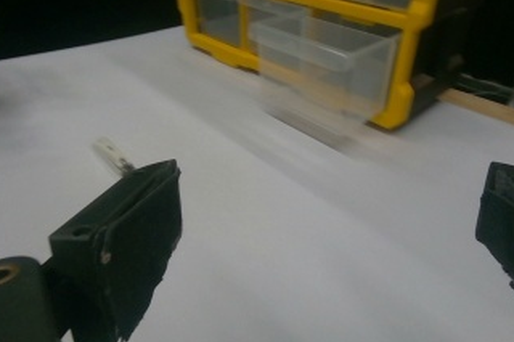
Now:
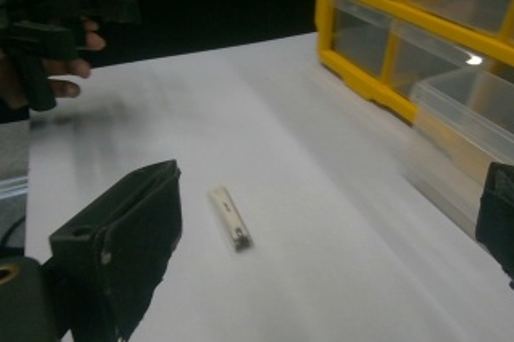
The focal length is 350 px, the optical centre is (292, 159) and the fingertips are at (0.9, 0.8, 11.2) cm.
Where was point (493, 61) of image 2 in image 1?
[311, 9]
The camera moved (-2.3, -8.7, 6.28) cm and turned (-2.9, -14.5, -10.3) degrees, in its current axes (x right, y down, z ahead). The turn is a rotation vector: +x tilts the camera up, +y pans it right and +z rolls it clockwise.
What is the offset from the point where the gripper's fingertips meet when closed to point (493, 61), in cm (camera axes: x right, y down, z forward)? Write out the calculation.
Same point in image 1: (311, 9)
Lens distortion: small
Corrected for the turn = (311, 9) rotated by (2.9, 14.5, 10.3) degrees = (435, -7)
Shift in y = -7 − 61 = -68 px
Pixels from centre = -7 − 159 = -166 px
Depth = (focal length × move down − pixels from centre × move ahead) / shift = (350 × (-8.7) − (-166) × 6.28) / (-68) = (-3045 − (-1042.48)) / (-68) = -2002.52 / (-68) = 29.4 cm
Right of the camera ≈ 17.1 cm
Down from the camera ≈ -8.3 cm
From the fingertips = (right, down, depth) − fingertips = (17.1, -8.3, 29.4) − (0.9, 0.8, 11.2) = (16.2, -9.1, 18.2) cm
Is that point where the fingertips would close? no
